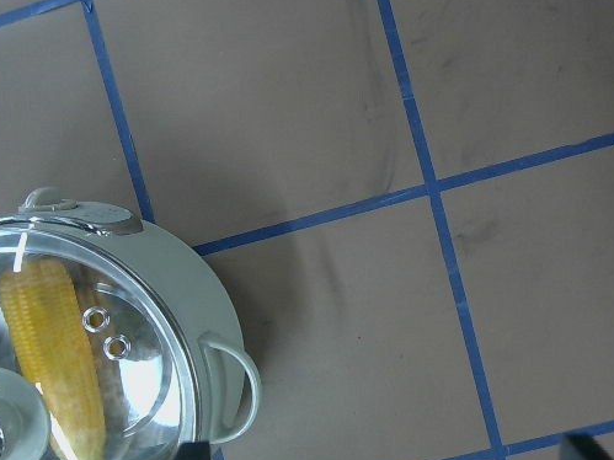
Of point (516,452) and point (144,306), the one farther from the camera is point (516,452).
Point (150,191) and point (295,124) sit about 13.9 cm from each other.
The estimated distance from point (409,420) to point (516,452) is 9.6 cm.
distance from point (144,306) to point (546,429) is roughly 34.8 cm
Seen from the camera, point (546,429) lies at a depth of 47.4 cm.
The distance between the camera and point (295,124) comes out to 48.0 cm.
